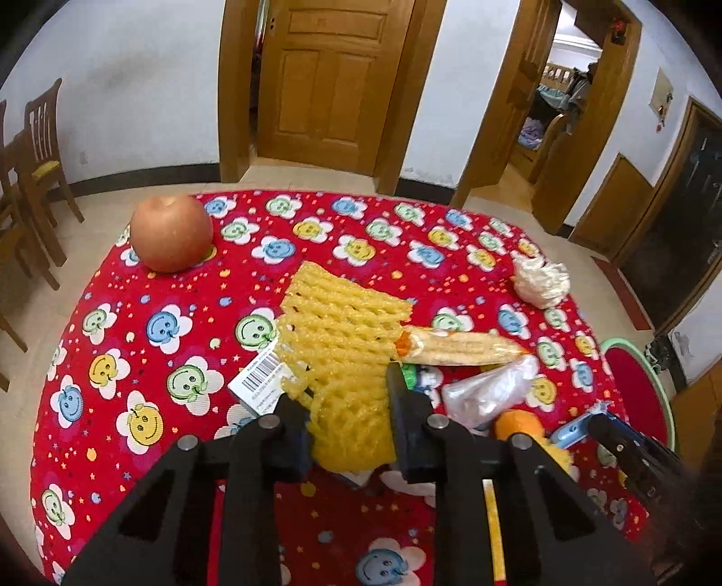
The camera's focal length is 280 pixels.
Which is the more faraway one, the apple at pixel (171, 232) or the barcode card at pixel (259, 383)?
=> apple
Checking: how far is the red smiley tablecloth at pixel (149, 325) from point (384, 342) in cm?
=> 17.1
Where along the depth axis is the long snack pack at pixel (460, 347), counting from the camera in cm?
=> 15.9
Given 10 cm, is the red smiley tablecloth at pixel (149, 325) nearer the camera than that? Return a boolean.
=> false
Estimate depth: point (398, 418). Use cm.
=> 8.2
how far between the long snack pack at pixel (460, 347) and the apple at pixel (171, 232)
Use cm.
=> 22.2
